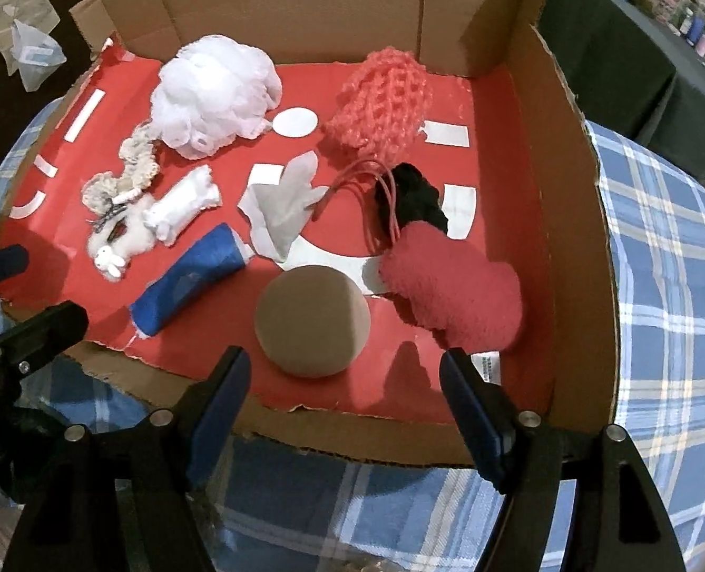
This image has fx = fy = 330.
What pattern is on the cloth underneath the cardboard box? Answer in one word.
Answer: Plaid
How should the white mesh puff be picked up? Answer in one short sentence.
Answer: Pinch it gently near the middle so the soft mesh doesn't snag or tear.
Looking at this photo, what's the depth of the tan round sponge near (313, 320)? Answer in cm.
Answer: 15 centimetres
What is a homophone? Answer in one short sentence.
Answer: A homophone is a word that sounds the same as another word but has a different meaning.
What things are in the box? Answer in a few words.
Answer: White and coral mesh items, a rope toy, a white roll, a blue roll, crumpled white material, a tan disc, a black fuzzy item, a red fuzzy item
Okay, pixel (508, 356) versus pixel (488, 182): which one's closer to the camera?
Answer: pixel (508, 356)
